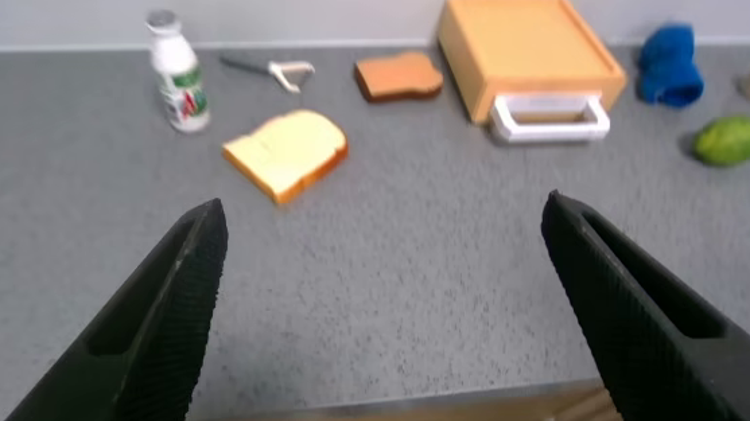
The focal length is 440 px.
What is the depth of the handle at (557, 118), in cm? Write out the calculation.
True size ≈ 15.2 cm
Edges: (492, 118), (607, 118)
Size in the image = 607 − 492 = 115 px
Distance from the camera = focal length × true size / size in the image = 440 × 15.2 / 115 = 58.2 cm
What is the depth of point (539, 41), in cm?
61.1
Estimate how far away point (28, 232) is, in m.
0.463
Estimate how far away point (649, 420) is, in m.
0.079
